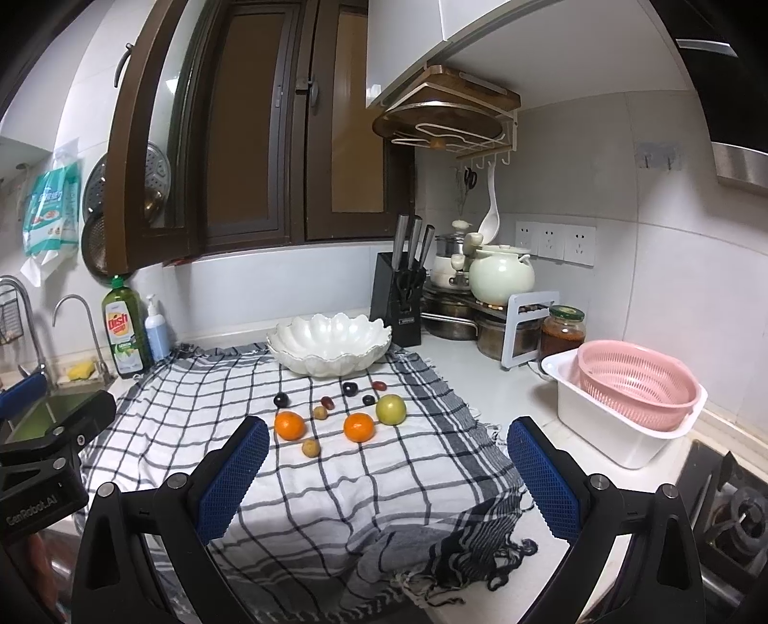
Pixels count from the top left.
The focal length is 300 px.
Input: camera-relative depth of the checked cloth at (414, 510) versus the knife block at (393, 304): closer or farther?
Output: closer
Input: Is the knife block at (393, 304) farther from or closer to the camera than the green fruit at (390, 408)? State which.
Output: farther
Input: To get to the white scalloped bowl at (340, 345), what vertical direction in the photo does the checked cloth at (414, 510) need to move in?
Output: up
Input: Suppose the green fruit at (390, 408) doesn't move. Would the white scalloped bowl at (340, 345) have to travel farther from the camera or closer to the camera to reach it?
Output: closer
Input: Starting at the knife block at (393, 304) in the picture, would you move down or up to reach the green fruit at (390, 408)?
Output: down
